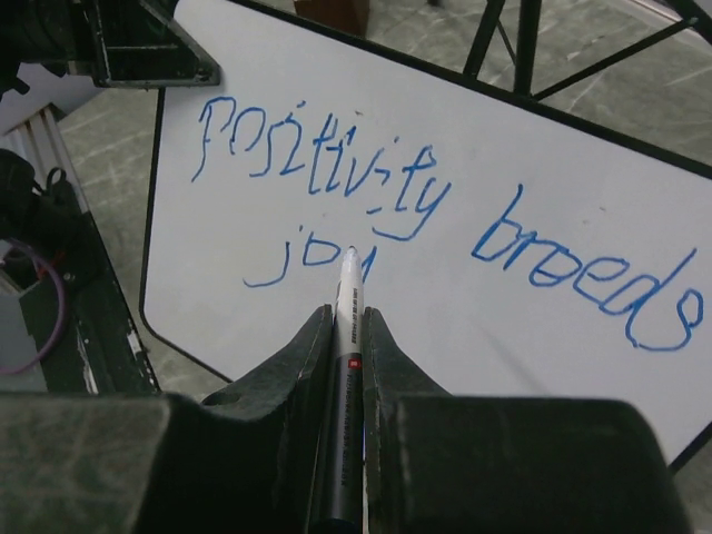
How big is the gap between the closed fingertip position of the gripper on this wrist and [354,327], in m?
0.015

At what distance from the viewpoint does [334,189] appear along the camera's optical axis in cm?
30.6

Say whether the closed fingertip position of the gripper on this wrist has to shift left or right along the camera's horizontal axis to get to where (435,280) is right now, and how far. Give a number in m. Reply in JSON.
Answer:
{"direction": "right", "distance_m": 0.054}

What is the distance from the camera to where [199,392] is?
45.7 cm

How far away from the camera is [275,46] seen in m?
0.282

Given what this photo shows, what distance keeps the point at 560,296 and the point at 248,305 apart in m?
0.234

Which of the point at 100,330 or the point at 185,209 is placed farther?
the point at 100,330

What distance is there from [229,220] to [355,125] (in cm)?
12.7

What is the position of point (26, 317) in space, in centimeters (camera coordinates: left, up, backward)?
(43.0, -6.7, -55.3)

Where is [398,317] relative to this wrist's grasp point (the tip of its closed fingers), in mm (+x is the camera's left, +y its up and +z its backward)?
(-30, -20, -169)

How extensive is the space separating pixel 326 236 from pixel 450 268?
91mm

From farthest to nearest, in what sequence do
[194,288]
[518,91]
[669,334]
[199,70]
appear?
[518,91]
[194,288]
[199,70]
[669,334]

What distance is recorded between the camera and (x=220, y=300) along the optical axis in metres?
0.369

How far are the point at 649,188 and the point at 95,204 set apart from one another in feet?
2.159

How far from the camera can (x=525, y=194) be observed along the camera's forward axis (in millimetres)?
267

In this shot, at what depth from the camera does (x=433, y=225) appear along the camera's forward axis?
292 millimetres

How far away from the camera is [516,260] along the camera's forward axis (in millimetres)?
280

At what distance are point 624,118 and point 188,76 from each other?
1.444ft

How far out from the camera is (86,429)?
3.4cm

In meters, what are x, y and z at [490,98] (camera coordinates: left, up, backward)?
(-0.074, 0.098, -0.257)

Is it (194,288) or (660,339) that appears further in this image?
(194,288)

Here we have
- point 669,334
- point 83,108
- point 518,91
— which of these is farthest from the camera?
point 83,108

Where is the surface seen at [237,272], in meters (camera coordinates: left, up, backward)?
(0.102, -0.006, -0.354)

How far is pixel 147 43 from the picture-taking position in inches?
11.66

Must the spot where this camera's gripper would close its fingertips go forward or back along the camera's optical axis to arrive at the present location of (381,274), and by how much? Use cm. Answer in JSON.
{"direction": "forward", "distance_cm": 16.4}

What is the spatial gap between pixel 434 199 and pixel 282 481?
241 millimetres

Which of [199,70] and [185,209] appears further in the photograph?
[185,209]
